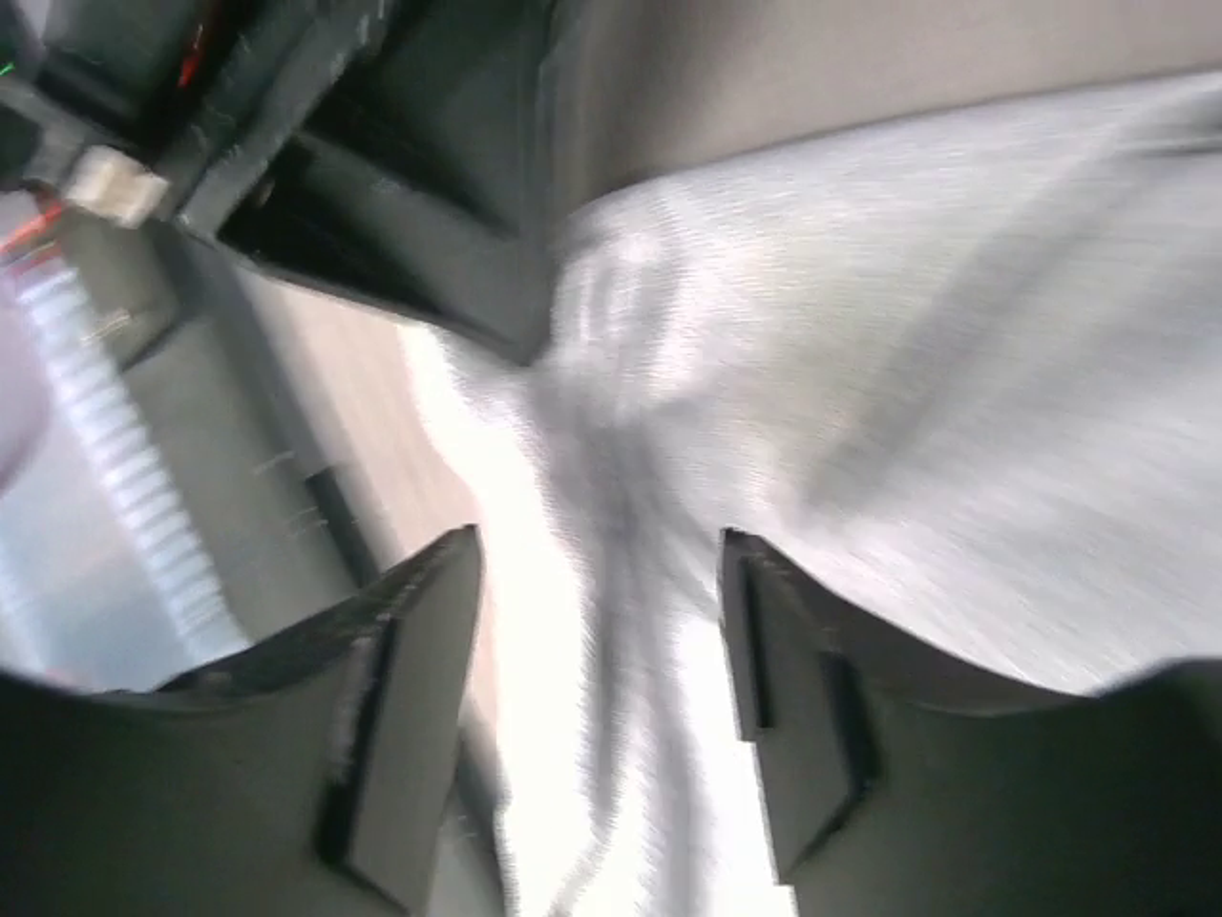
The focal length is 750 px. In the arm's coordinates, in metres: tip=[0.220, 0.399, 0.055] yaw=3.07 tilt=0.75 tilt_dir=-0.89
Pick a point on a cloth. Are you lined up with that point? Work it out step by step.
Cloth: pixel (913, 352)
Spot straight below the gripper: (688, 486)
Error right in the picture ~ 0.047 m
Error up in the picture ~ 0.037 m
Picture right, in the arm's axes = (cos(yaw), sin(yaw)) = (cos(3.07), sin(3.07)) = (-0.997, 0.072)
Picture up, in the arm's axes = (-sin(yaw), cos(yaw)) = (-0.072, -0.997)
Move = error right * picture right + error up * picture up = 0.047 * (-0.997, 0.072) + 0.037 * (-0.072, -0.997) = (-0.050, -0.034) m
Target = tip + move = (0.220, 0.399) + (-0.050, -0.034) = (0.170, 0.365) m
Length of the move = sqrt((-0.050)**2 + (-0.034)**2) = 0.060 m
Lined up (within 0.02 m)? 0.060 >= 0.02, so no
